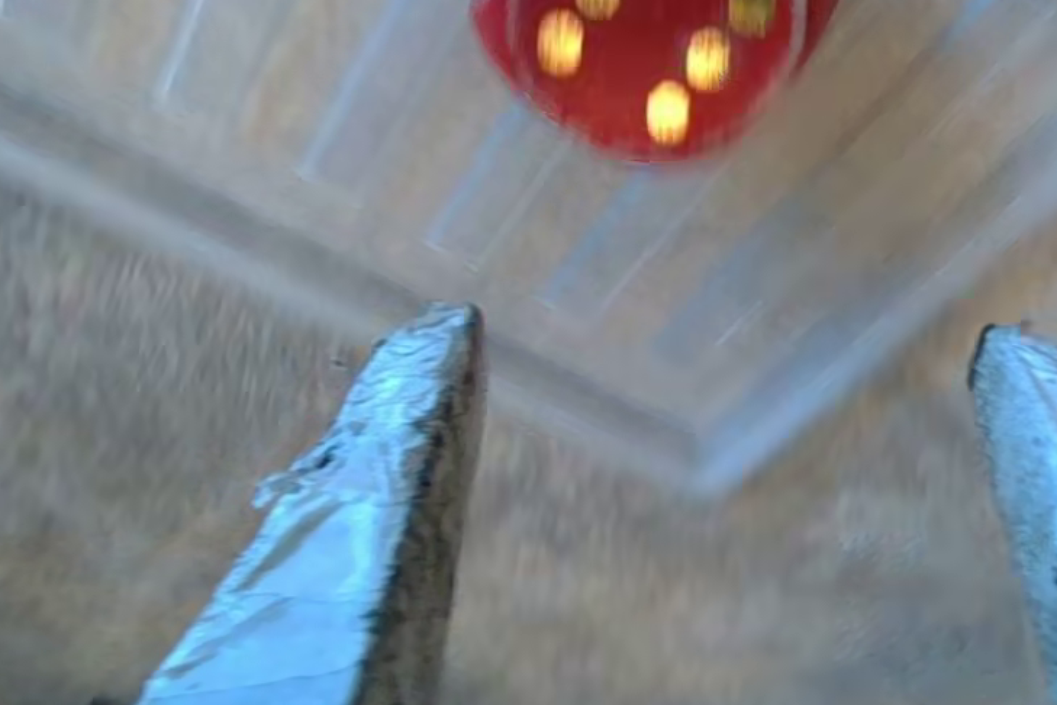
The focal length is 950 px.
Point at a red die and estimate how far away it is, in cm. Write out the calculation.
Pixel: (658, 13)
Opposite edges: (473, 22), (828, 22)
Span in the image = 828 - 473 = 355 px
Real span: about 5.7 cm
Distance from the camera = focal length * real span / span in the image = 950 * 5.7 / 355 = 15.3 cm
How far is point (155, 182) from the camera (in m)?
0.218
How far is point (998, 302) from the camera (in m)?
0.249
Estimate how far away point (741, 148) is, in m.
0.212
